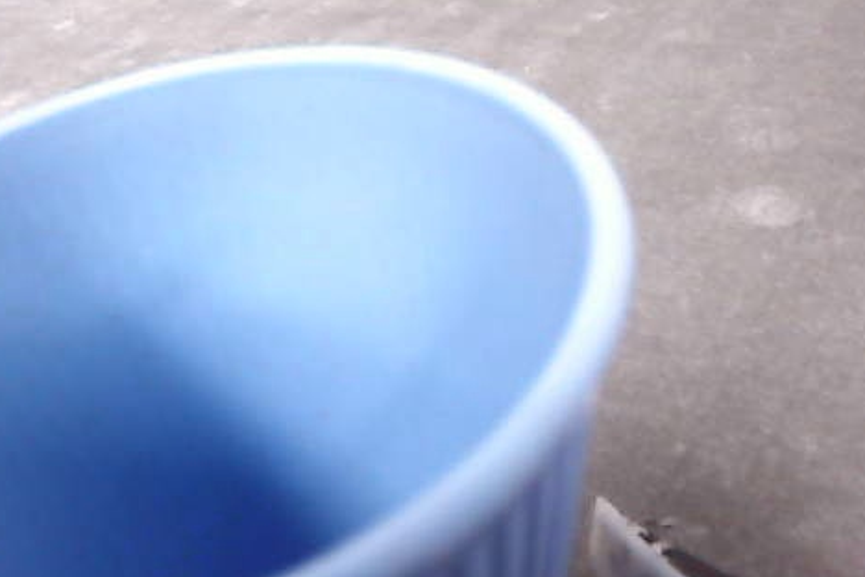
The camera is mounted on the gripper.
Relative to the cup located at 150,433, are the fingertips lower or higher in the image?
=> The fingertips are lower in the image.
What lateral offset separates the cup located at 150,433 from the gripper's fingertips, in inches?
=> It's 1.0in left.
